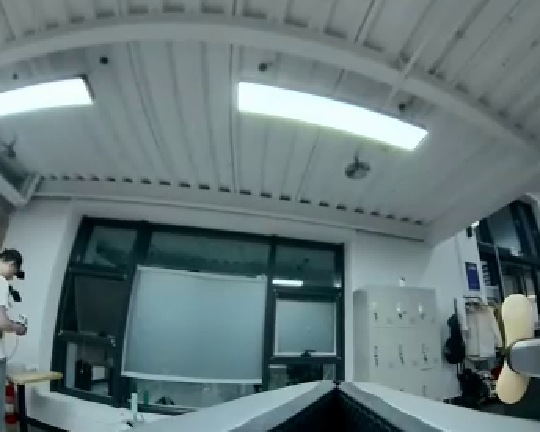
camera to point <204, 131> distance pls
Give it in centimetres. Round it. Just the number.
209

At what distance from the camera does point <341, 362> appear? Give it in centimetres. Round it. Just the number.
229

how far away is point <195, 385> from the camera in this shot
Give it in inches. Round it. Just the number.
87

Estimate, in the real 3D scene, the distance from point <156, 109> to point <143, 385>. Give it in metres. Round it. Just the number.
2.72

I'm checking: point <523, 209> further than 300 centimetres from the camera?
Yes

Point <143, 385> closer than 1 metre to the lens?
No

